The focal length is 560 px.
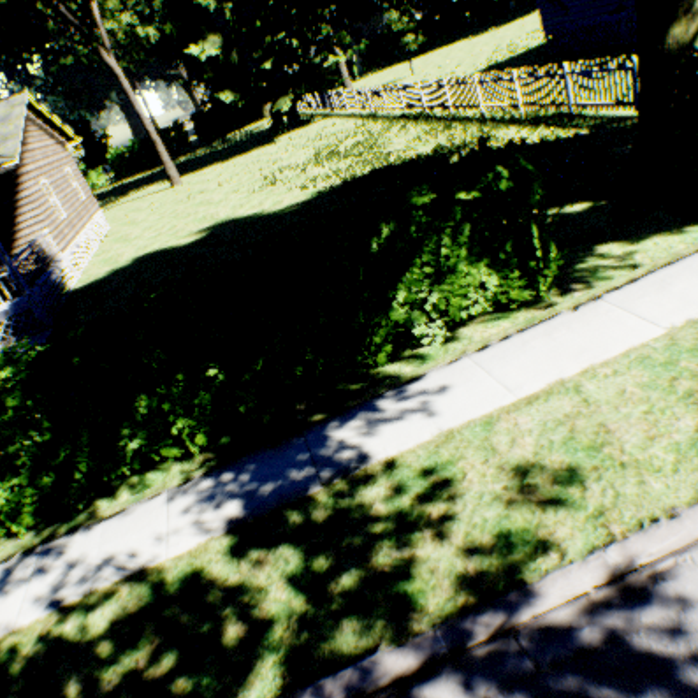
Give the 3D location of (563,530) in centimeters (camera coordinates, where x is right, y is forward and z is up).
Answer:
(164, 455, -140)

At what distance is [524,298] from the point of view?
24.7 feet

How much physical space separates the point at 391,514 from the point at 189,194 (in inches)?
1082

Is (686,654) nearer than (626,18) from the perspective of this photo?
Yes

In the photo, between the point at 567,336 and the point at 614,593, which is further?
the point at 567,336

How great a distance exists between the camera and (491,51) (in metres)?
35.8

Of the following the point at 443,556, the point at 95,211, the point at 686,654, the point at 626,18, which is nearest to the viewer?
the point at 686,654

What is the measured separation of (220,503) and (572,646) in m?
3.68

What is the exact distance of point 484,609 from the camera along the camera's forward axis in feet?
13.7

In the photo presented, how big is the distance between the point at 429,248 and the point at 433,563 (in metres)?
3.80

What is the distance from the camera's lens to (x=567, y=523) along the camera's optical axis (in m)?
4.60

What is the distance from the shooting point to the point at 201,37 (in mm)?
32773

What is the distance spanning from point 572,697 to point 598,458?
201cm

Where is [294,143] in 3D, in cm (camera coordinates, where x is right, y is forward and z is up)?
(-324, 3181, 1181)

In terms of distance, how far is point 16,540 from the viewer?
276 inches

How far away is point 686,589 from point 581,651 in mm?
841

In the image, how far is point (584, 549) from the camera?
436 cm

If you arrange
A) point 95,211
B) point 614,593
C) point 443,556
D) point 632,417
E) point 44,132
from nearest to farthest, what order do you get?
point 614,593 < point 443,556 < point 632,417 < point 44,132 < point 95,211

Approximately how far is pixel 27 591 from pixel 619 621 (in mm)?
5730

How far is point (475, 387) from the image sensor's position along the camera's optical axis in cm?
648

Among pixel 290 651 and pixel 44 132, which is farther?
pixel 44 132

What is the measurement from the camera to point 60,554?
6.29 meters

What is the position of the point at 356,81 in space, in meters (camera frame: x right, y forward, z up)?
(0.48, 56.44, 27.00)
